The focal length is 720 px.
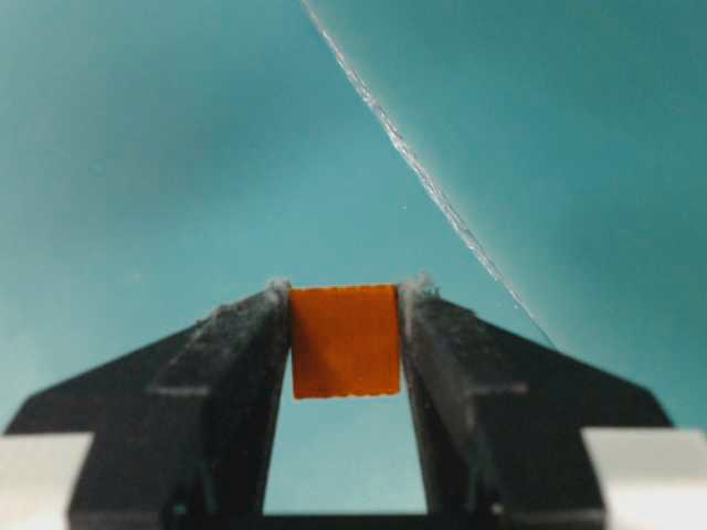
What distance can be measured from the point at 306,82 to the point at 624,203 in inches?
6.34

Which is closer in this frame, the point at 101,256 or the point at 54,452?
the point at 54,452

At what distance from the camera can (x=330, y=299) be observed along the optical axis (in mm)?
142

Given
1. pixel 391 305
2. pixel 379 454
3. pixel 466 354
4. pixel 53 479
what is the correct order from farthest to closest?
1. pixel 379 454
2. pixel 391 305
3. pixel 466 354
4. pixel 53 479

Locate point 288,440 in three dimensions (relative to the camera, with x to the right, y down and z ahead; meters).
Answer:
(-0.027, 0.075, 0.326)

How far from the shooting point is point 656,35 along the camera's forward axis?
13.39 inches

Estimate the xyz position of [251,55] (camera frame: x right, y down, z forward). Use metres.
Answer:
(-0.047, -0.106, 0.348)

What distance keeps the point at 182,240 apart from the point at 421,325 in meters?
0.227

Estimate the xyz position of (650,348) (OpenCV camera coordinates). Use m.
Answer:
(0.139, 0.034, 0.331)

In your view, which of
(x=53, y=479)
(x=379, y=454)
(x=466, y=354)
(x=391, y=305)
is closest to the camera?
(x=53, y=479)

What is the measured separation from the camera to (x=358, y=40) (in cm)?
34.7

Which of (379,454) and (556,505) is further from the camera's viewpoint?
(379,454)

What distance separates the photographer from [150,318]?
1.080 feet

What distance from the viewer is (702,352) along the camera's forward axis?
0.327 meters

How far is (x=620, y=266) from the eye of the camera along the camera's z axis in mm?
333

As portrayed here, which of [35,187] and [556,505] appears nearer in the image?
[556,505]

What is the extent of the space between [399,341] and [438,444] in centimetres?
2.7

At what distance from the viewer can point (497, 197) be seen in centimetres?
33.9

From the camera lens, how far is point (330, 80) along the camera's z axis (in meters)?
0.348

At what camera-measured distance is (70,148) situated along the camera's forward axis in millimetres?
336

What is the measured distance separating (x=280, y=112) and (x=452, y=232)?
0.331 feet

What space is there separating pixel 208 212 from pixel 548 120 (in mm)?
165
